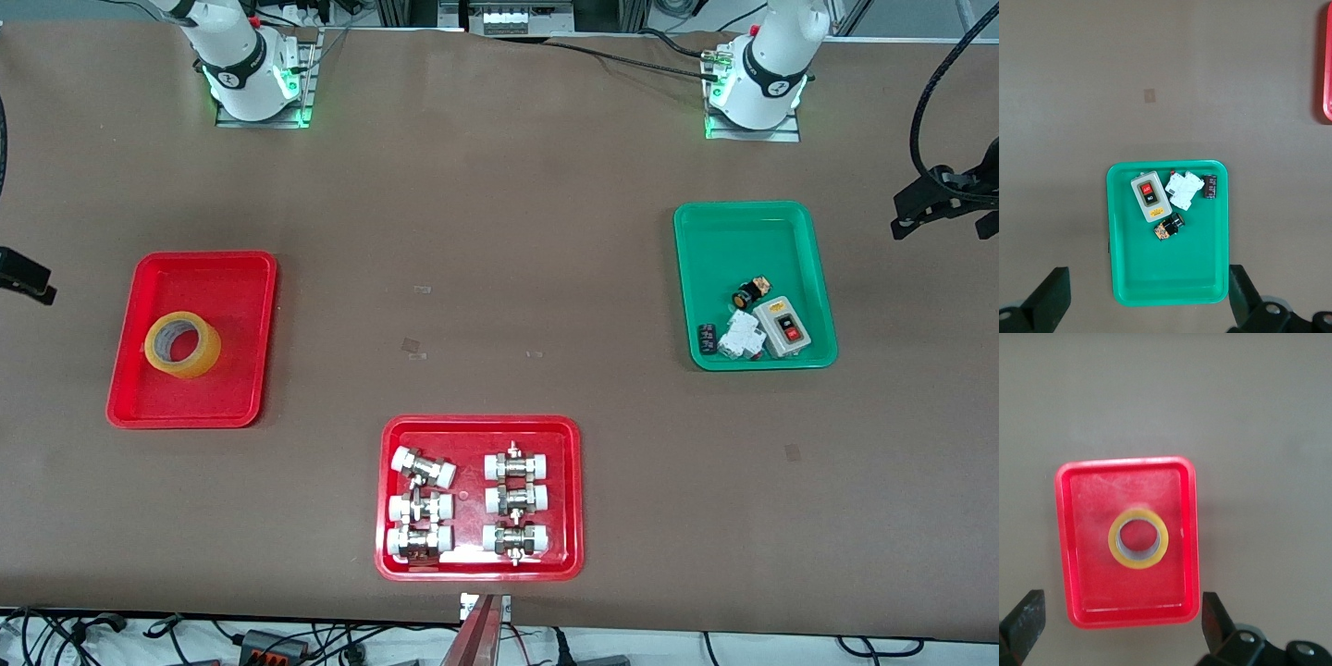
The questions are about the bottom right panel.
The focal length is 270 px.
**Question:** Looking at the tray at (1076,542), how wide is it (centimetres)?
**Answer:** 26.5

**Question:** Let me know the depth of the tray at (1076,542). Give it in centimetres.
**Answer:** 54.7

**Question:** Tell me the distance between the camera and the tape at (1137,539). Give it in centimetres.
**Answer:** 54.9

